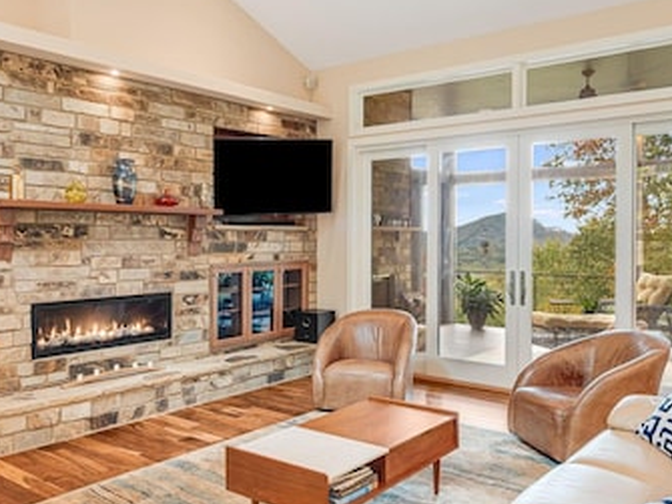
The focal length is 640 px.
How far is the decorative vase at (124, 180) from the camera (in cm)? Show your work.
Edges: (124, 157), (124, 204)
Actual size ≈ 37.2 cm
Size in pixels = 204 − 157 = 47 px
Distance = focal length × actual size / size in pixels = 640 × 37.2 / 47 = 506.6 cm
